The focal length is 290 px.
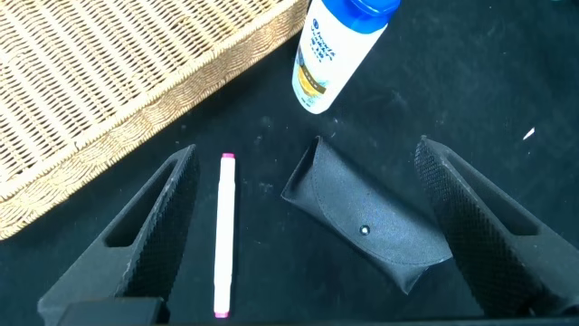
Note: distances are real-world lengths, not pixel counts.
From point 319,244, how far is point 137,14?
1.018ft

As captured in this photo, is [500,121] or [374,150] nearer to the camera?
[374,150]

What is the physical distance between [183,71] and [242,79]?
0.087m

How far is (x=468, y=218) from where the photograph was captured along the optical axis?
8.7 centimetres

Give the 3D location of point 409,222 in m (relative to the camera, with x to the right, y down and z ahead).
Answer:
(0.117, 0.056, 0.272)

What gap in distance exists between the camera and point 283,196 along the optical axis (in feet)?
0.973

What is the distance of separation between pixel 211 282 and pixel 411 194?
22.5 cm

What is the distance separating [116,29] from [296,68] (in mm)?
196

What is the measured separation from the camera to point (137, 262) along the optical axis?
71 millimetres

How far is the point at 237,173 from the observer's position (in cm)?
30.0

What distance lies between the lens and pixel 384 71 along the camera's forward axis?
13.44 inches

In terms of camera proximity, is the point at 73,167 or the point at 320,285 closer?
the point at 73,167

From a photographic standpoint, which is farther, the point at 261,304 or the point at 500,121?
the point at 500,121

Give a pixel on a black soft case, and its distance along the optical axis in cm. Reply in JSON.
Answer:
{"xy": [367, 217], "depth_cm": 27.0}

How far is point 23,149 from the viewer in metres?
0.272

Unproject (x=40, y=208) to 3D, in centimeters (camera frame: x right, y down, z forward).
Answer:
(-22.0, 4.2, 26.2)

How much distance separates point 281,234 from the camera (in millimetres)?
293

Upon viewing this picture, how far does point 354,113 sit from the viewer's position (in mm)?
327
